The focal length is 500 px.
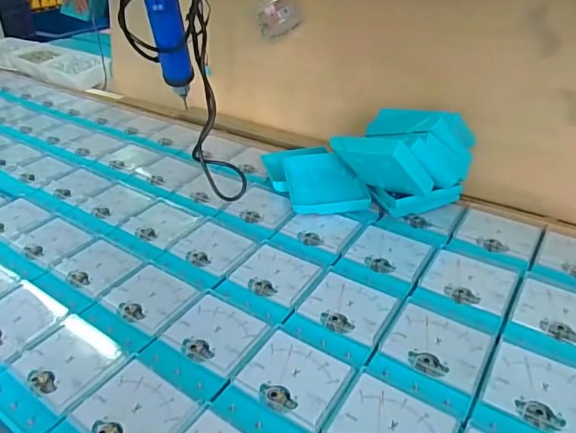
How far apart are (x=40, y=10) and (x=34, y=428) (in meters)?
2.466

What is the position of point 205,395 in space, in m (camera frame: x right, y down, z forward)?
(-0.079, 0.167, 0.493)

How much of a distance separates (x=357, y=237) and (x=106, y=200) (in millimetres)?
398

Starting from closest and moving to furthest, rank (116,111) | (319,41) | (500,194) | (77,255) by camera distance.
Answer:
(77,255), (500,194), (319,41), (116,111)

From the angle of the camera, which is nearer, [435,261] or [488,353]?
[488,353]

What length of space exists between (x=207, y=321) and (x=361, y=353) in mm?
172

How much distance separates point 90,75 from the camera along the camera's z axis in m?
1.216

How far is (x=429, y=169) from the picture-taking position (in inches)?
25.53

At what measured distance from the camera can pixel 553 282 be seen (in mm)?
607

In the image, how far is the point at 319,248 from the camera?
0.675 meters

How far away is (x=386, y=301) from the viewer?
0.592m

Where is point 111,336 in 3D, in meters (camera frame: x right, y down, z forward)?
(-0.193, 0.129, 0.556)

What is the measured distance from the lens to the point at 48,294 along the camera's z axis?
2.004 ft

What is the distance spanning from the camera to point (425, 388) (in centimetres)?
49.9

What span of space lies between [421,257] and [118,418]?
0.395m

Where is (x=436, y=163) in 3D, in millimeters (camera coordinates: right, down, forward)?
(192, -72, 650)

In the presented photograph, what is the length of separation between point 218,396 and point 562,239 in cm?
48.1

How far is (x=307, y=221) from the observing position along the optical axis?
0.726 m

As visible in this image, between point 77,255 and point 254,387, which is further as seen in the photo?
point 77,255

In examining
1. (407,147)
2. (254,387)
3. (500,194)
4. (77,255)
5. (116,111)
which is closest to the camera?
(254,387)

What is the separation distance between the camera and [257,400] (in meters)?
0.490

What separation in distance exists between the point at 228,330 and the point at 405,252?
9.94 inches

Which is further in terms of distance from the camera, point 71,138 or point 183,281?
point 71,138
